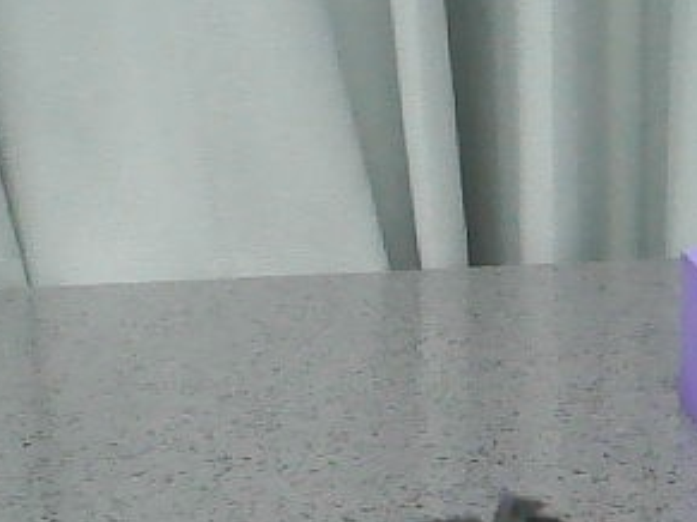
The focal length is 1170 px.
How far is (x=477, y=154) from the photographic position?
665mm

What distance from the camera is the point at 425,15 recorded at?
0.62 meters

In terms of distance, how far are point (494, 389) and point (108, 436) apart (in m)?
0.15

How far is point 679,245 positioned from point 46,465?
14.90 inches

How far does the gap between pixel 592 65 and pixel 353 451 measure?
313mm

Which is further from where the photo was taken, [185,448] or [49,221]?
[49,221]

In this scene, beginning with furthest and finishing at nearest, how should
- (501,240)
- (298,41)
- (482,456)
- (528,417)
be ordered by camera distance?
(501,240), (298,41), (528,417), (482,456)

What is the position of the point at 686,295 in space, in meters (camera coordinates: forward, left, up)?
(0.429, -0.126, -0.013)

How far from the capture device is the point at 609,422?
0.43m

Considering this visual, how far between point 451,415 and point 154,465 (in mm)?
110

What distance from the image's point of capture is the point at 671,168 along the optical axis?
0.65m

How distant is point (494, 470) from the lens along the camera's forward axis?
1.295 ft

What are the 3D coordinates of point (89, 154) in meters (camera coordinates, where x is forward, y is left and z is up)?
(0.664, 0.139, 0.057)

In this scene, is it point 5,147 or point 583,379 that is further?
point 5,147

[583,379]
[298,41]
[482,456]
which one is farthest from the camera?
[298,41]

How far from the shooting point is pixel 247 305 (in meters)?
0.61

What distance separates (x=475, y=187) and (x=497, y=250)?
39 millimetres

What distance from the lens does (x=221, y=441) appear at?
0.44 metres

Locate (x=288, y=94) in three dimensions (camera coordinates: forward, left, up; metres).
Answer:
(0.643, 0.031, 0.089)

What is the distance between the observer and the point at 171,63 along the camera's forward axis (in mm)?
645

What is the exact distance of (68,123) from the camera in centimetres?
66.0

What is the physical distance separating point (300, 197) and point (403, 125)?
0.230 feet
